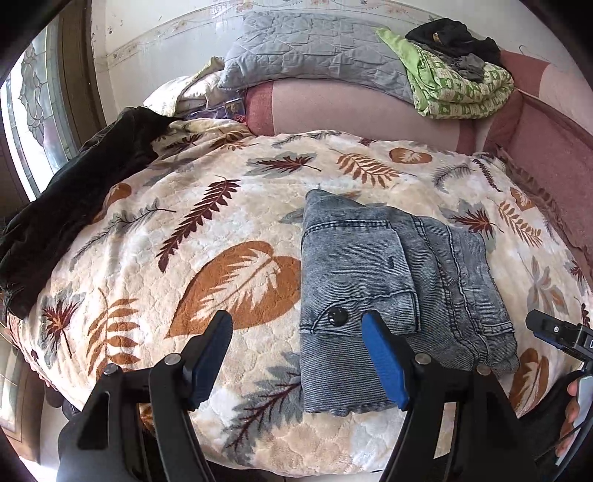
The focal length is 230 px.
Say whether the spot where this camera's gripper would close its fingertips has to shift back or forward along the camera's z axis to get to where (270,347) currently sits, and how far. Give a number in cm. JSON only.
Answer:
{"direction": "forward", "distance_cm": 5.3}

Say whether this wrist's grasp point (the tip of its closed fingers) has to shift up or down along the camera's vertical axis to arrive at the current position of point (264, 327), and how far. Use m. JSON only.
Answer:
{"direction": "down", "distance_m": 0.030}

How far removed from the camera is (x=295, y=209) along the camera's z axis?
1.069 feet

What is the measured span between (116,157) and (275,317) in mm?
541

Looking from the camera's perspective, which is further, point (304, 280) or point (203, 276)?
point (203, 276)

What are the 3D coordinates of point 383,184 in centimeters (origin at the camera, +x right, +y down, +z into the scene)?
(15.6, -12.6, 37.2)

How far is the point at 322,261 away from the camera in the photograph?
19.0 centimetres

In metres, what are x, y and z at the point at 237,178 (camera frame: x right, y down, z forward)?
(-0.107, -0.142, 0.395)

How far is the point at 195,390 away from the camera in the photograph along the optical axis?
62mm

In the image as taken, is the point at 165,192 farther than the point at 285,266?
Yes

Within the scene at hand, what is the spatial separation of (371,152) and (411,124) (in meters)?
0.255

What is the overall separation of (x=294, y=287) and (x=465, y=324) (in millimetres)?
169

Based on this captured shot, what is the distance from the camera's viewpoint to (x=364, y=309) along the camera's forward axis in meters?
0.156

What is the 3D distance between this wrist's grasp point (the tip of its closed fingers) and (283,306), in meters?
0.084

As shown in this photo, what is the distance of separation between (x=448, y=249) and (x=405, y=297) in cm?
10.8

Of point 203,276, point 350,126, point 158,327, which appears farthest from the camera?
point 350,126

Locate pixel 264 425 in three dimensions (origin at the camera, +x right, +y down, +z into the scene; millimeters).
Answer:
(-24, 135, 142)

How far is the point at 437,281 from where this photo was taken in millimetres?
167

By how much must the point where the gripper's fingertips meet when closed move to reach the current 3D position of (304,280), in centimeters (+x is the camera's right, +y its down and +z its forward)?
(0.8, -1.3, 5.9)

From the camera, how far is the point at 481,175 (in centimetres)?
43.4

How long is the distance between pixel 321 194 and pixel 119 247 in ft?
0.990

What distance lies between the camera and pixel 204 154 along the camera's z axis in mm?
486

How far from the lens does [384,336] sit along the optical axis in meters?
0.089

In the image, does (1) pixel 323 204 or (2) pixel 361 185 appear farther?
(2) pixel 361 185

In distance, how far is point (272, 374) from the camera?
0.168 m

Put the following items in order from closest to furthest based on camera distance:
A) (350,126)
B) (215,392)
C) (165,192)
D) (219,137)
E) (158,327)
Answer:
(215,392) < (158,327) < (165,192) < (219,137) < (350,126)

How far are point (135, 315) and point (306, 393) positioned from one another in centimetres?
19.4
